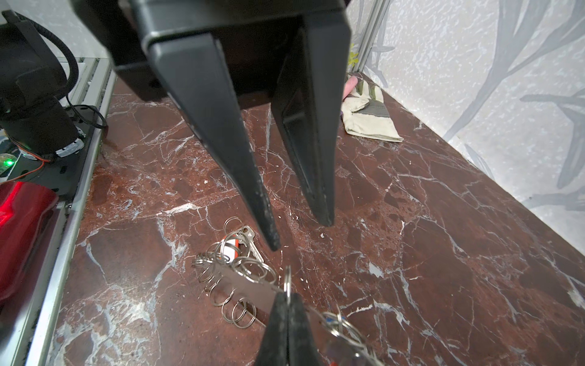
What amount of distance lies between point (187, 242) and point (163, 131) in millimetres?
220

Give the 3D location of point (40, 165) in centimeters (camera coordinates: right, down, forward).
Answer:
(-33.2, -2.5, 27.9)

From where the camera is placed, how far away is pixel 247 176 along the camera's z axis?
77 mm

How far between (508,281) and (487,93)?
0.379 meters

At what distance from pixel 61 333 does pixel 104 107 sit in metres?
0.362

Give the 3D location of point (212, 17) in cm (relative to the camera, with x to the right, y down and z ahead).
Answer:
(-2.2, -4.7, 6.3)

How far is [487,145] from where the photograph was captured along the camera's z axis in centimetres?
46.6

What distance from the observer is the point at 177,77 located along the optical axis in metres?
0.062

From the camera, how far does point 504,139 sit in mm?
440

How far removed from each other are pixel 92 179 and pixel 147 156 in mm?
74

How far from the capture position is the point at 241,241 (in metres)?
0.265

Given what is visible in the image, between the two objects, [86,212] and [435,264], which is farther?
[435,264]

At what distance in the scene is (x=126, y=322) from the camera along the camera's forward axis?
198mm

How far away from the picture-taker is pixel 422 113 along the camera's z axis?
585 mm

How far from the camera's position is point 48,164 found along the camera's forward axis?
0.284m

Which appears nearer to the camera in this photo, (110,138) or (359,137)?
(110,138)

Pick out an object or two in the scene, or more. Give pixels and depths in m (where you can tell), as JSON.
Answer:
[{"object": "red marble counter", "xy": [427, 253], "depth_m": 0.297}, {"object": "keyring", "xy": [230, 251]}]

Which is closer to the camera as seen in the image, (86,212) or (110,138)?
(86,212)
